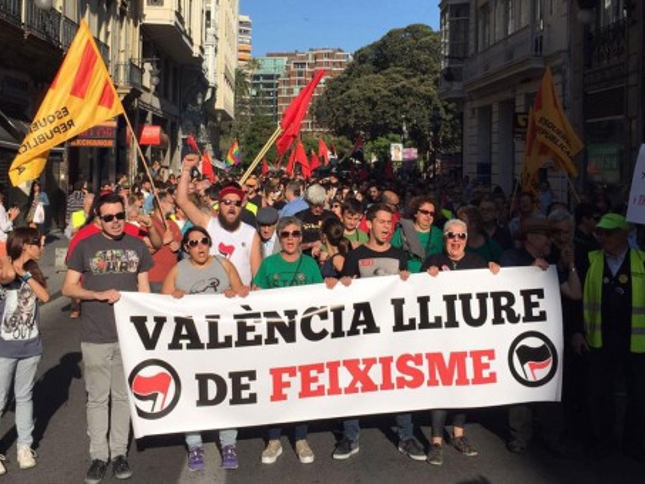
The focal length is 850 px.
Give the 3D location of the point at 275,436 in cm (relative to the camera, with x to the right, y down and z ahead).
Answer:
(-31, 129, 562)

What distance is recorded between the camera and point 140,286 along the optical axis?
5421mm

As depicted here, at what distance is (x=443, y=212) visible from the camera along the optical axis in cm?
961

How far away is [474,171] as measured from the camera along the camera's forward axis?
109ft

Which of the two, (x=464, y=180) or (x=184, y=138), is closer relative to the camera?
(x=464, y=180)

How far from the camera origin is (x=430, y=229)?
23.4 ft

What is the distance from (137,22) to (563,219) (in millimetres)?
29971

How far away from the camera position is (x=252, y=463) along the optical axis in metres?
5.55

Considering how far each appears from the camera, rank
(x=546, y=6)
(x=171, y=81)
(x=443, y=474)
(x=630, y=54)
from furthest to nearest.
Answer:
(x=171, y=81)
(x=546, y=6)
(x=630, y=54)
(x=443, y=474)

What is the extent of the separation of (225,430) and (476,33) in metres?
30.9

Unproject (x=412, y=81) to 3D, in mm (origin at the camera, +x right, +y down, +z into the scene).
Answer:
(6982, -12470, 66080)

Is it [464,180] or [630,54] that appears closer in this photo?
[630,54]

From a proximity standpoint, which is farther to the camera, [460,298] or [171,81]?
[171,81]

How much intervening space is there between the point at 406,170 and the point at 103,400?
127ft

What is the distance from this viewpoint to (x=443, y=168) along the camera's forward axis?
1701 inches

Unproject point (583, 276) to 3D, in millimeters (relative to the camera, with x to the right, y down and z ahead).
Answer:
(1788, 239, 5836)

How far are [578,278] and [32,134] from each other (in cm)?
470

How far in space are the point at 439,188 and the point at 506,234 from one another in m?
15.0

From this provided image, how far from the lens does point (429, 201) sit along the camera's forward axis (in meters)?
7.12

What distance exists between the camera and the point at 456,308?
5.77m

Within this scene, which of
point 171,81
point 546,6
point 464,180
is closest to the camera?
point 546,6

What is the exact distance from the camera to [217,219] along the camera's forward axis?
22.1ft

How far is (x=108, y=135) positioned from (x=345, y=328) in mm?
20119
